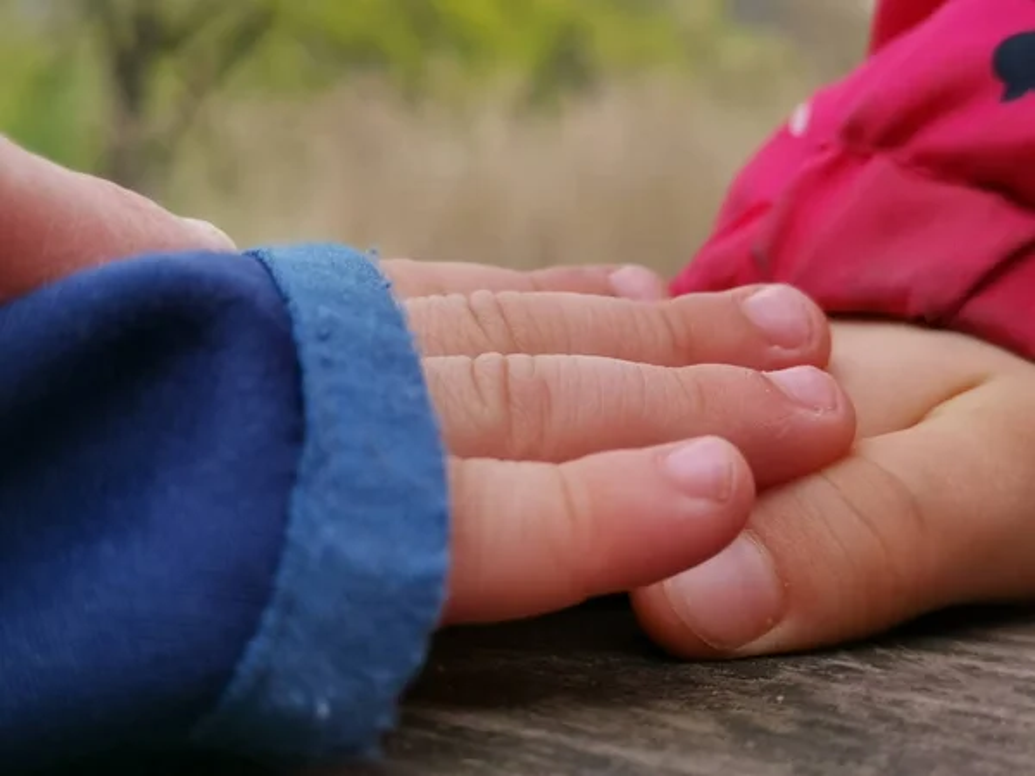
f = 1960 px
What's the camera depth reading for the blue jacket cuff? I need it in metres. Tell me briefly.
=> Maybe 0.19 meters.
